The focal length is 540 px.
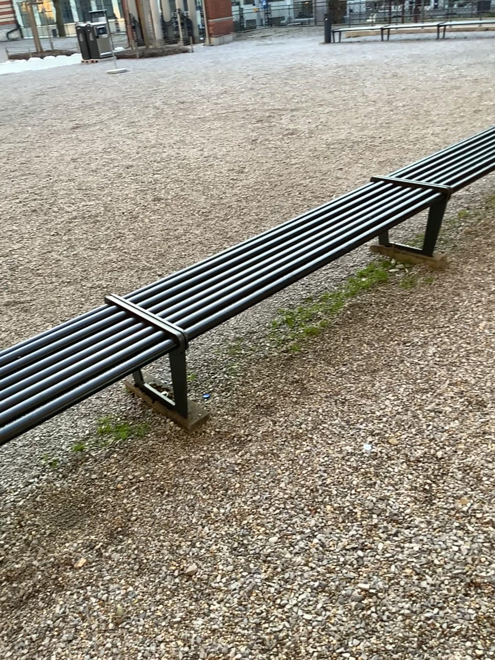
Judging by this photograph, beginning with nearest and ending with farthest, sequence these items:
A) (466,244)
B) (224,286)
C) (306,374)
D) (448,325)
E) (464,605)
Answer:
(464,605), (224,286), (306,374), (448,325), (466,244)

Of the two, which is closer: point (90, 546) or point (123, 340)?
point (90, 546)

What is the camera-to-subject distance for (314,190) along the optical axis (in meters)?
4.90

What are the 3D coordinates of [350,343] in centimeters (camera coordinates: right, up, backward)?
(53, -10, -279)

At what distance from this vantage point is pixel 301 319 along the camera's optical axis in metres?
2.99

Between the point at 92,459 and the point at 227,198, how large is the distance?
3.17 meters

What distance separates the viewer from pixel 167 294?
7.86ft

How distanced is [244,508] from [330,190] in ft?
11.7

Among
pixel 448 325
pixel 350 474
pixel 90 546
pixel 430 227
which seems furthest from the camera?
pixel 430 227

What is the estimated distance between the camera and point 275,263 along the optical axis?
2.56 meters

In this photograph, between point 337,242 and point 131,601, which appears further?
point 337,242

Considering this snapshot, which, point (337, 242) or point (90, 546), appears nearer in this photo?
point (90, 546)

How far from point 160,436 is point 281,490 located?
615 millimetres

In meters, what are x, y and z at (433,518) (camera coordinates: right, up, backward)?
(0.62, -0.65, -1.82)

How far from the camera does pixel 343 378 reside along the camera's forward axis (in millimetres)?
2533

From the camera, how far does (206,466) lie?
214 cm

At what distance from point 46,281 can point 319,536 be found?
2819mm

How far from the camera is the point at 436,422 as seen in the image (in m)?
2.21

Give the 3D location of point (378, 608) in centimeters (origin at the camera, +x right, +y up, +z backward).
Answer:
(38, -82, -157)

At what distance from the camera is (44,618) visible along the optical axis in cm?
164

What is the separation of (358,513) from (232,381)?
94 cm

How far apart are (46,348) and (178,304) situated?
55 cm

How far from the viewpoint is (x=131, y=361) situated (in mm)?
1982
